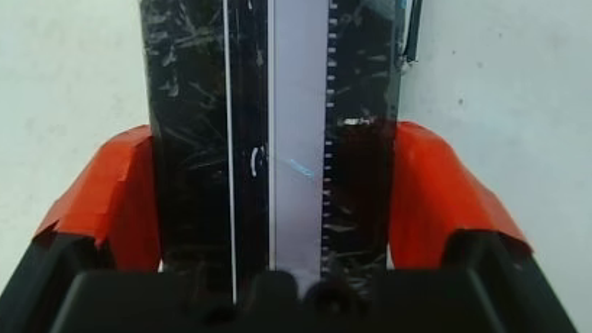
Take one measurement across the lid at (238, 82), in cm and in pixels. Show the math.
True span ~ 5.7 cm
Edge pixels: (148, 81), (397, 84)
Span in the image = sqrt((397 - 148)**2 + (84 - 81)**2) = 249 px
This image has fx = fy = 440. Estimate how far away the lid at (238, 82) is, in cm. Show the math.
Distance = focal length * true span / span in the image = 440 * 5.7 / 249 = 10.1 cm
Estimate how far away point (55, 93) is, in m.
0.141
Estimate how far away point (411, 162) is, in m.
0.101
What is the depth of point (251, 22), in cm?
9.5
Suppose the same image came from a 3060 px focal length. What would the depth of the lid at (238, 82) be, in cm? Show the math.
Distance = focal length * true span / span in the image = 3060 * 5.7 / 249 = 70.0 cm
